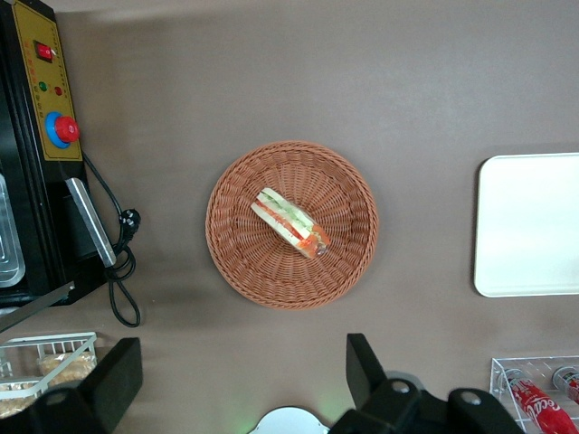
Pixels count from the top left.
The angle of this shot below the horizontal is 81 deg.
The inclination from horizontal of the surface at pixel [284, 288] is 42 deg.
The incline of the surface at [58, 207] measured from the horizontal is 89 deg.
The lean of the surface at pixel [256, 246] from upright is 86 deg.
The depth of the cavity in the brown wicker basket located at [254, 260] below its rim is 4.1 cm.
